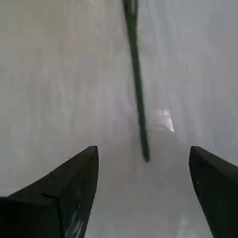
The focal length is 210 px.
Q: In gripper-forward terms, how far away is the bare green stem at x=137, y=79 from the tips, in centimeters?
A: 5.1
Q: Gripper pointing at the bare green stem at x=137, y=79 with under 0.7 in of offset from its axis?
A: nope
